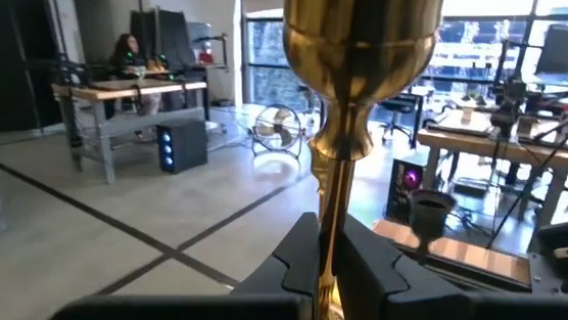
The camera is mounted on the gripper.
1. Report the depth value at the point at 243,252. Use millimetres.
2116 millimetres
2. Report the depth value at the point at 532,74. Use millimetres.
2619 millimetres
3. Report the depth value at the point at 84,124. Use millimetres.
3137 millimetres
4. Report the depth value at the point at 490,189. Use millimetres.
2696 millimetres
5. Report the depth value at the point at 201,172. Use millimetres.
3365 millimetres
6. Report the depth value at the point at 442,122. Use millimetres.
2061 millimetres
